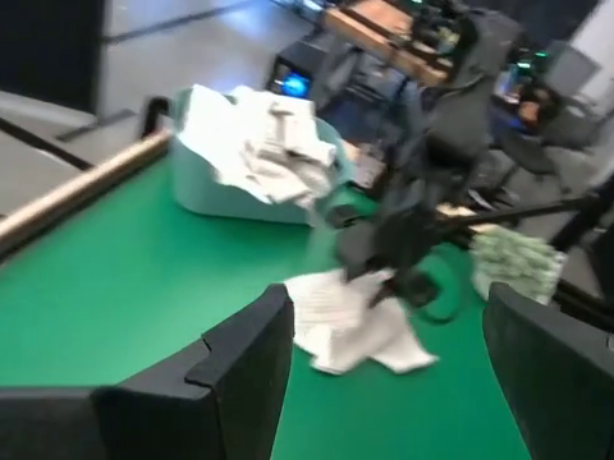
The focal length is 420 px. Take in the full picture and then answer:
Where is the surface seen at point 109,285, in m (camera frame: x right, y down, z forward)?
(-0.231, 0.066, 0.512)

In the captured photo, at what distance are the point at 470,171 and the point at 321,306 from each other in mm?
276

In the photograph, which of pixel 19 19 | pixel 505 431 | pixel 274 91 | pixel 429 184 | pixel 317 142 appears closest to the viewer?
pixel 429 184

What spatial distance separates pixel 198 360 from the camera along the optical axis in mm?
67

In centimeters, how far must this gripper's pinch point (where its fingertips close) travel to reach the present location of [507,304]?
3.1

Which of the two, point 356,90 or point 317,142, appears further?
point 356,90

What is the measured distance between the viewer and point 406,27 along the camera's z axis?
6.786 feet

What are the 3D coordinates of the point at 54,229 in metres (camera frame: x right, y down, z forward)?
(-0.308, -0.001, 0.540)

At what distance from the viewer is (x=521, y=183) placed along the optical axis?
133.82 inches

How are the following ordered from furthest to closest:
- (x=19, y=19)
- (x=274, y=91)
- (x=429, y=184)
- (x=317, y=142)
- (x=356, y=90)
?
(x=356, y=90)
(x=274, y=91)
(x=19, y=19)
(x=317, y=142)
(x=429, y=184)

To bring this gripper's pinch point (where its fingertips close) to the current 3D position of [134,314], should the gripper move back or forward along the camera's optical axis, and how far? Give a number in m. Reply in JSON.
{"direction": "forward", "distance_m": 0.389}

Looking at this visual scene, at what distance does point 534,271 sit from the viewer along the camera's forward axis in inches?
26.65

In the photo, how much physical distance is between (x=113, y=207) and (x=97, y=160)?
1.42 metres

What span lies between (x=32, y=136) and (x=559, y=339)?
213.8 centimetres

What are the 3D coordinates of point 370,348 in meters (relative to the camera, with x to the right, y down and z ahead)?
(0.089, 0.164, 0.566)

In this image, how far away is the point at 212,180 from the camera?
0.61 m

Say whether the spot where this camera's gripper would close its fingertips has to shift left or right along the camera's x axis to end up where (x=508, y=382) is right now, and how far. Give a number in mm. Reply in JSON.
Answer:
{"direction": "right", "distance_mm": 23}

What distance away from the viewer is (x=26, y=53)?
1.78m

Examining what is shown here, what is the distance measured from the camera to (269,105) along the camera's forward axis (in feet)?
2.30

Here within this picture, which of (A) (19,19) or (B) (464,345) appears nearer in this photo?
(B) (464,345)

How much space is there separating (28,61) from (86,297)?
1750 millimetres

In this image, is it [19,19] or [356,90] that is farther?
[356,90]

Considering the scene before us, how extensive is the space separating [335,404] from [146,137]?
57.6 centimetres

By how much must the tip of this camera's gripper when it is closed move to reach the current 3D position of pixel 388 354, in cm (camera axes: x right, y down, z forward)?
(9.4, 15.6, 46.6)

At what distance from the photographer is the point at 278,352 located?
89 mm

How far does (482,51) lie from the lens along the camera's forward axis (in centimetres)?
48.5
